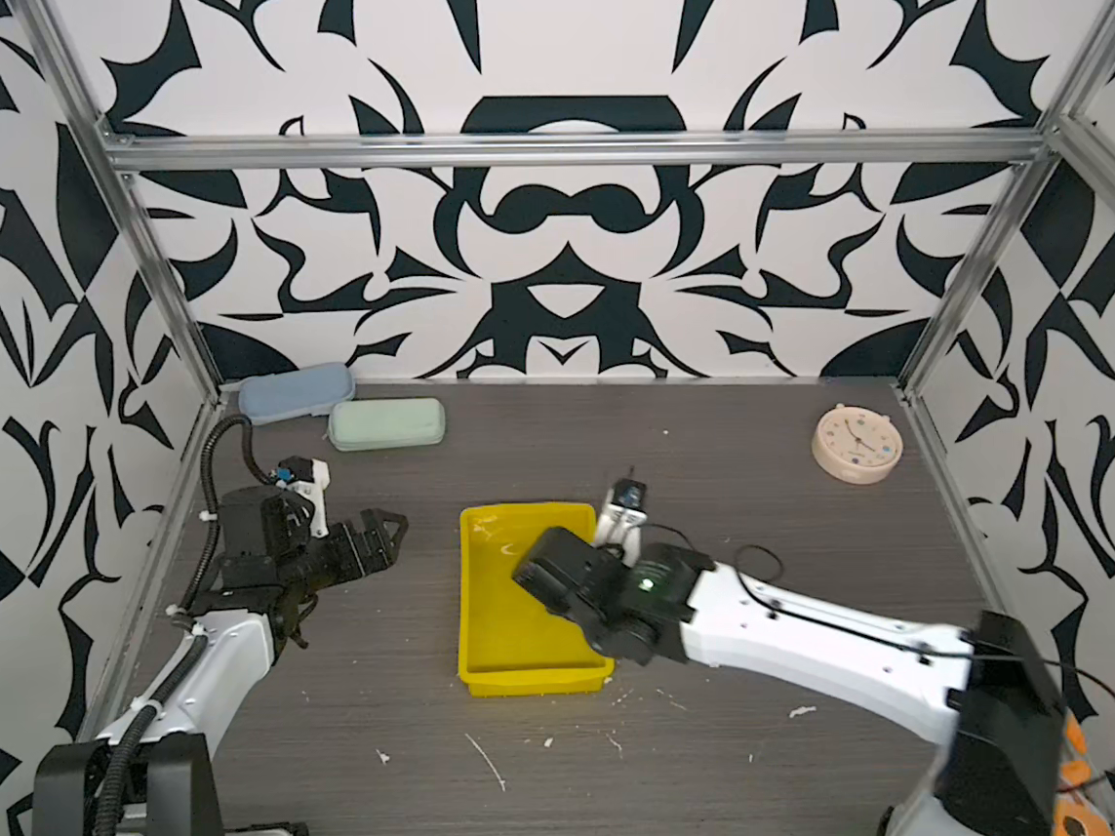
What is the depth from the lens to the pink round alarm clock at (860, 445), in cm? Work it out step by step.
Edges: (814, 445), (905, 445)
Real size ~ 14.0 cm
Size in pixels = 905 - 814 = 91 px
Focal length ~ 740 px
Depth = focal length * real size / size in pixels = 740 * 14.0 / 91 = 113.8 cm
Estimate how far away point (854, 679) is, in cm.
48.4
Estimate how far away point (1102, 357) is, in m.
0.872
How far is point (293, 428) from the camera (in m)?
1.168
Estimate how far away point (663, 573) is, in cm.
56.7
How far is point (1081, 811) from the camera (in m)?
0.741
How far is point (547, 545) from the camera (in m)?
0.604
